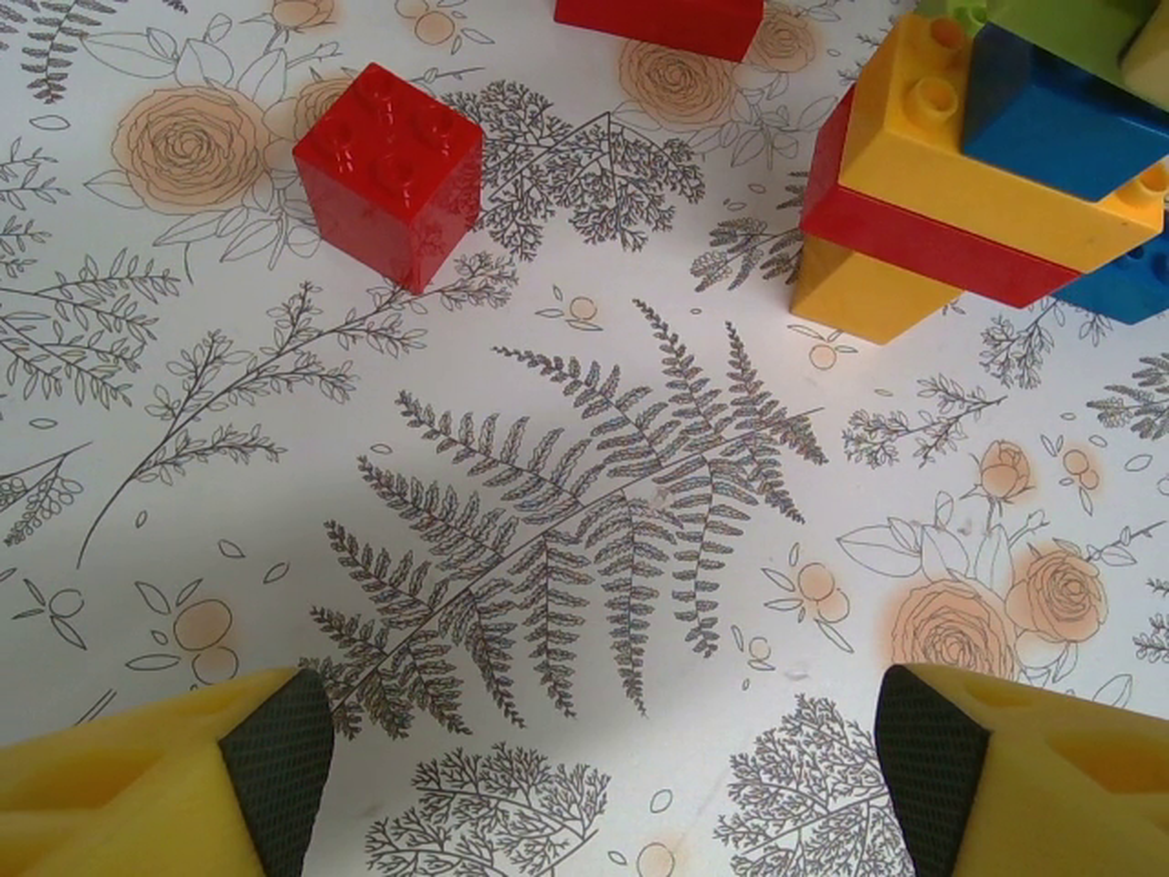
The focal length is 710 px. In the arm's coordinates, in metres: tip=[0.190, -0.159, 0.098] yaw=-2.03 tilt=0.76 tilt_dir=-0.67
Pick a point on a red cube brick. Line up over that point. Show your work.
Red cube brick: pixel (846, 218)
Where the gripper would land: (536, 678)
Error right in the picture ≈ 0.066 m
Error up in the picture ≈ 0.103 m
Picture right, in the arm's axes = (cos(yaw), sin(yaw)) = (cos(-2.03), sin(-2.03)) = (-0.443, -0.896)
Picture up, in the arm's axes = (-sin(yaw), cos(yaw)) = (0.896, -0.443)
Move = error right · picture right + error up · picture up = 0.066 · (-0.443, -0.896) + 0.103 · (0.896, -0.443) = (0.063, -0.105) m
Target = tip + move = (0.190, -0.159) + (0.063, -0.105) = (0.253, -0.264) m
Distance to move = √(0.063² + (-0.105)²) = 0.122 m
Lined up to begin with (within 0.02 m)? 0.122 ≥ 0.02, so no
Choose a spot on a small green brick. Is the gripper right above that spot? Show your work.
Small green brick: pixel (1089, 35)
Where the gripper would land: (536, 678)
Error right in the picture ≈ 0.078 m
Error up in the picture ≈ 0.101 m
Picture right, in the arm's axes = (cos(yaw), sin(yaw)) = (cos(-2.03), sin(-2.03)) = (-0.443, -0.896)
Picture up, in the arm's axes = (-sin(yaw), cos(yaw)) = (0.896, -0.443)
Move = error right · picture right + error up · picture up = 0.078 · (-0.443, -0.896) + 0.101 · (0.896, -0.443) = (0.056, -0.115) m
Target = tip + move = (0.190, -0.159) + (0.056, -0.115) = (0.246, -0.274) m
Distance to move = √(0.056² + (-0.115)²) = 0.128 m
Lined up (within 0.02 m)? 0.128 ≥ 0.02, so no
